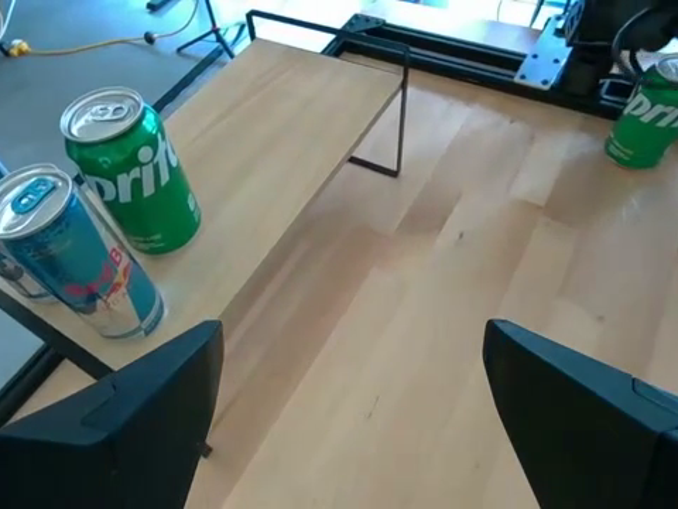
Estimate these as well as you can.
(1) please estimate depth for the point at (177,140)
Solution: About 451 mm
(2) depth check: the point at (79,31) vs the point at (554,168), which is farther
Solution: The point at (79,31)
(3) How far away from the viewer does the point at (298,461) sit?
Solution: About 414 mm
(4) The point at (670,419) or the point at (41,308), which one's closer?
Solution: The point at (670,419)
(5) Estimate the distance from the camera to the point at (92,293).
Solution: About 272 mm
